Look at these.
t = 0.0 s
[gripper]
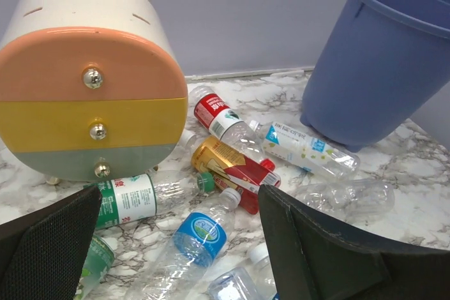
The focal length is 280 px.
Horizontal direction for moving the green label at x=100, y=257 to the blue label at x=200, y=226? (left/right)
right

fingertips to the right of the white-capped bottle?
No

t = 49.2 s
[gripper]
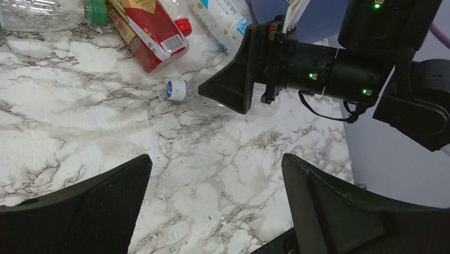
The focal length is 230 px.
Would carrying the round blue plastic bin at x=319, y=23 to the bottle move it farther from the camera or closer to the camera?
closer

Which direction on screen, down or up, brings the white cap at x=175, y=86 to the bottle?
up

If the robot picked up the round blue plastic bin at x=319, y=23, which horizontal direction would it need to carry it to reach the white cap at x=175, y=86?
left

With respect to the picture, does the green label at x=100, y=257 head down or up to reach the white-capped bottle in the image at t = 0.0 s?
up

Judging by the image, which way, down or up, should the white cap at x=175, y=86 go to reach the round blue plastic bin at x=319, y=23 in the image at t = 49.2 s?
up

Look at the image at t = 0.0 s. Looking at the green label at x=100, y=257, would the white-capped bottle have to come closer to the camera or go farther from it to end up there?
closer

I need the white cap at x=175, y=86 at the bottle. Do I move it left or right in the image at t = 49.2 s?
left

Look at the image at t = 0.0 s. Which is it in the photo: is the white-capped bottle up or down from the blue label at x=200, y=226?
up

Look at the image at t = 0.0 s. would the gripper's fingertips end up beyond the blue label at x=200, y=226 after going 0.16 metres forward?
Yes

